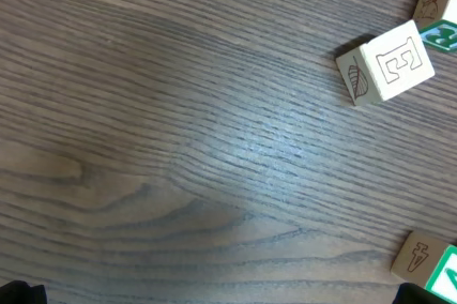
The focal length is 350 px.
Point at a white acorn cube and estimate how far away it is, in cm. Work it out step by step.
Location: (385, 66)
Endpoints: (372, 39), (399, 93)
Size in pixels = √((399 − 372)² + (93 − 39)²) = 60 px
Actual size ≈ 3.0 cm
Distance = focal length × actual size ÷ size in pixels = 350 × 3.0 ÷ 60 = 17.5 cm
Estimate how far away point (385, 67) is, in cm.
17.2
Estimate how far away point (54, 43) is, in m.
0.189
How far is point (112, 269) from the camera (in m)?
0.202
